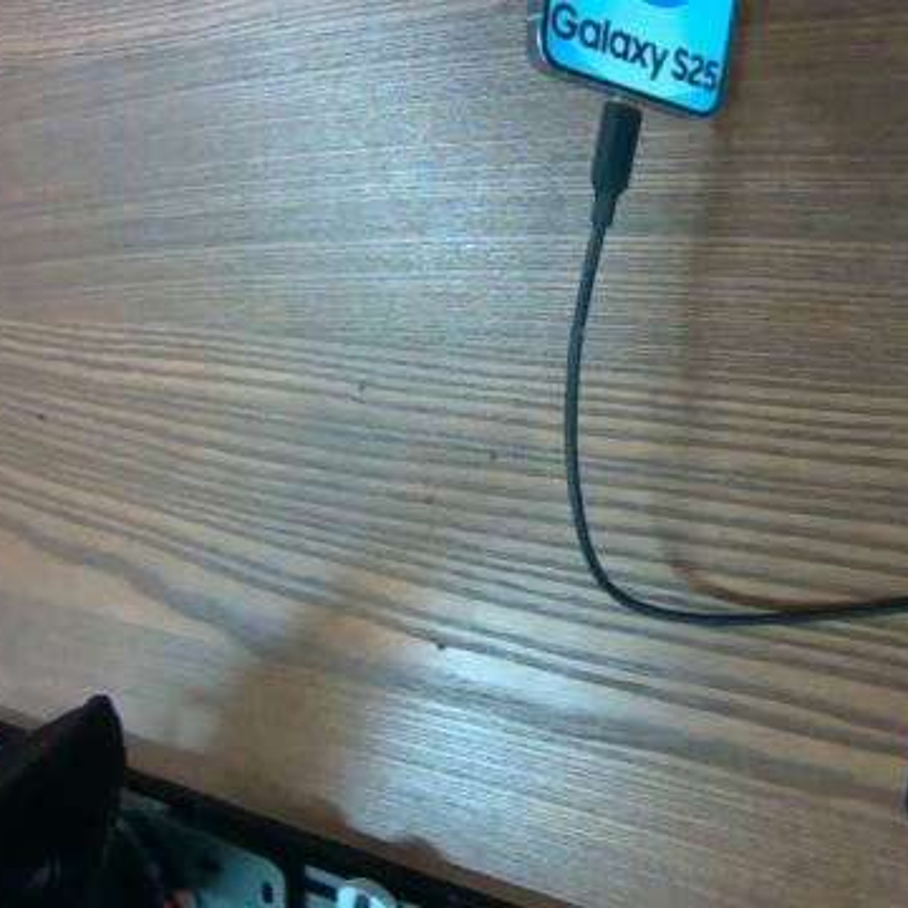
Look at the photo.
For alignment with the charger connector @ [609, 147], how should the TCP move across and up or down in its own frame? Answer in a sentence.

Go 1 inch right and 2 inches up.

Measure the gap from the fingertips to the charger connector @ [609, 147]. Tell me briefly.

Looks like 9 inches.

